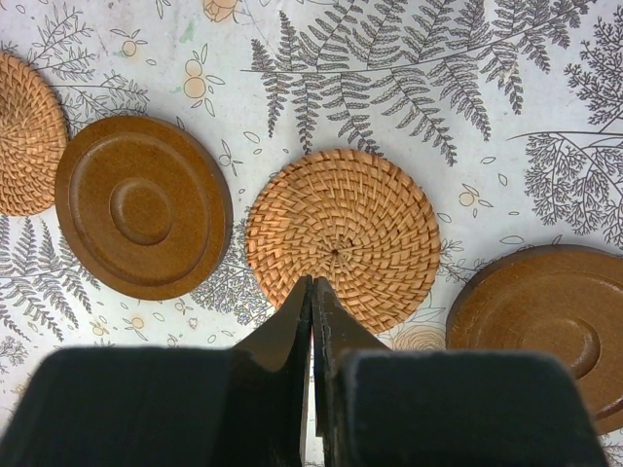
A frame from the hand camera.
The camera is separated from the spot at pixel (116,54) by 209 millimeters.
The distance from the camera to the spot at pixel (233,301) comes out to 235 millimeters.
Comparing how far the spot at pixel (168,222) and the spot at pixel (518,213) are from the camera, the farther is the spot at pixel (168,222).
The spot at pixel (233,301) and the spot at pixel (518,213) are 167 millimeters apart.
